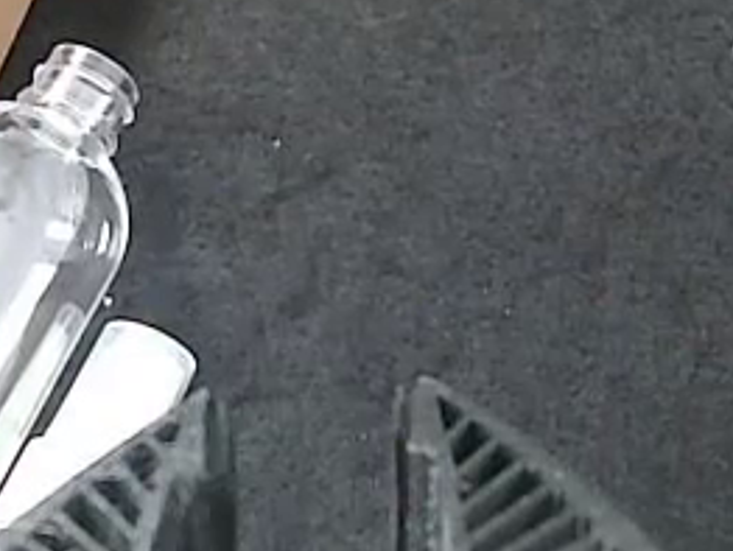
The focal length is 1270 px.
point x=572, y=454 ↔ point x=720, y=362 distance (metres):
0.03
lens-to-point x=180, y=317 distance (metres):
0.22
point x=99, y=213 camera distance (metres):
0.21
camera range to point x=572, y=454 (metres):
0.20
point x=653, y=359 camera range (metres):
0.21
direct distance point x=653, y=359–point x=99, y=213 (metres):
0.09
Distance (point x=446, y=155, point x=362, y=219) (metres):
0.02
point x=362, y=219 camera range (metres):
0.22
